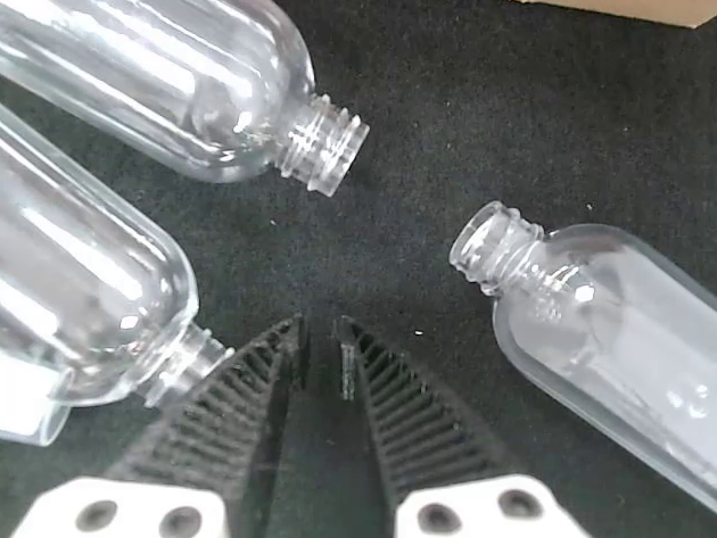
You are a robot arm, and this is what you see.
What depth does the camera see the spot at pixel <151, 504> at (cm)? Digits only. Answer: 7.3
Given 9 centimeters, is the spot at pixel <415, 322> nearer the camera than that? Yes or no? Answer: No.
How far does the spot at pixel <578, 425> lie from the point of view of this shot (cm)? Digits only. Answer: 14.1
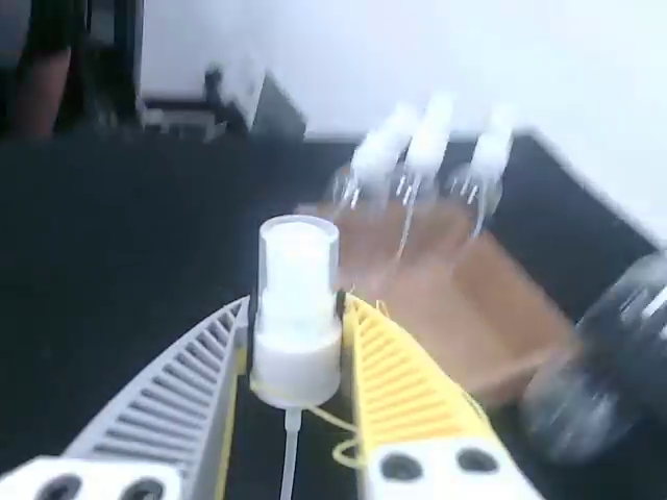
What depth does the camera see the spot at pixel <624, 224> at (cm)? Digits only. Answer: 60.3
Given 20 centimeters, is the spot at pixel <529, 354> nearer the camera than that? Yes or no? Answer: No.
How far does the spot at pixel <304, 243> lie from the point of view of this shot (cm)? Digits only. Answer: 11.5
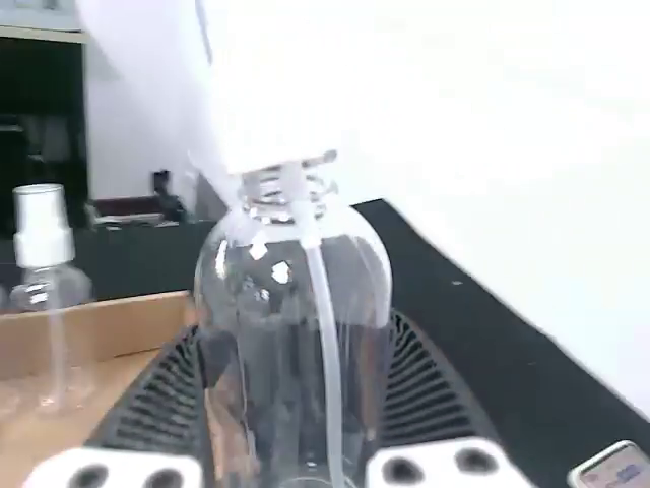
What depth does the camera see the spot at pixel <523, 73> at (cm)? Digits only. Answer: 46.1
Given 20 centimeters, is the spot at pixel <575, 326> nearer the camera than that? Yes or no? Answer: No.
How far does the spot at pixel <478, 81> lie from the point of view of this shot (cm)? Digits only. Answer: 50.3
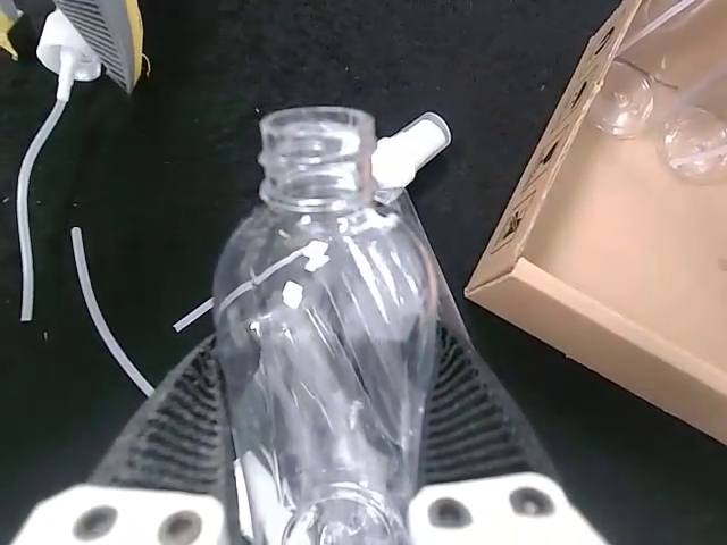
What depth does the camera see the spot at pixel <461, 485> at (cm)? Digits only. Answer: 8.2
Given 60 centimeters, is the spot at pixel <671, 246> nearer the camera than that? Yes or no? Answer: Yes.
How far does the spot at pixel <437, 149> lie from the point of view of this shot (cm)? Digits only. Answer: 21.6
